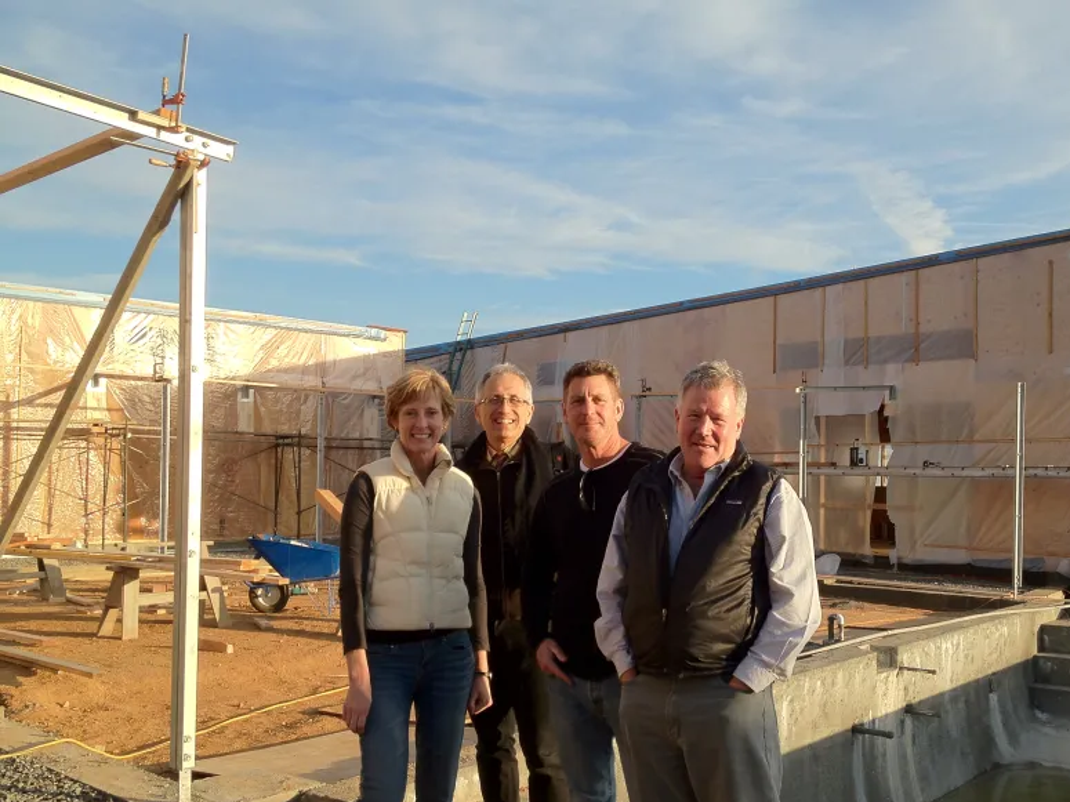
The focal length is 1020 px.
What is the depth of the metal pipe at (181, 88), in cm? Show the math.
Edge pixels: (189, 37), (175, 119)
Actual span ≈ 34.4 cm
Span in the image = sqrt((189 - 175)^2 + (119 - 37)^2) = 83 px
Depth = focal length * actual span / span in the image = 1020 * 34.4 / 83 = 422.7 cm
